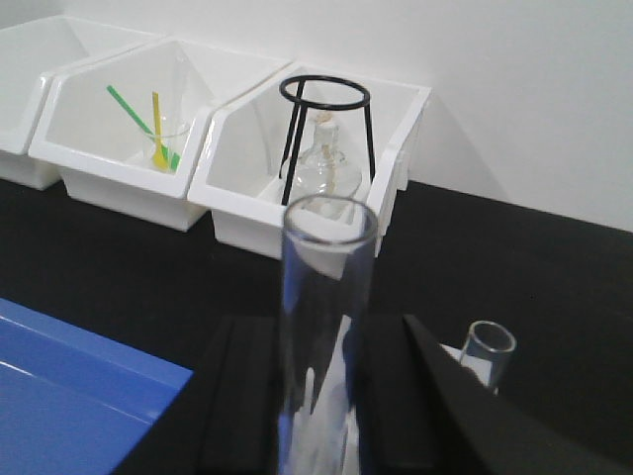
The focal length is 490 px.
Question: Is point (x=587, y=140) more remote from the camera than point (x=275, y=379)? Answer yes or no.
Answer: yes

Question: I want to know how far point (x=250, y=184) is from the camera. (Unit: centimetres) Round it.
Answer: approx. 49cm

Question: Which is closest to the camera between point (x=541, y=46) and point (x=141, y=324)?
Answer: point (x=141, y=324)

Question: What is the depth value of point (x=595, y=174), in centimetres? Round it.
Answer: approx. 51cm

Question: Depth estimate for point (x=371, y=161), please. (Unit: centimetres) Round it.
Answer: approx. 48cm

Question: Could you work out the distance between point (x=587, y=140) and point (x=595, y=174), in centimetres? Round it.
Answer: approx. 4cm

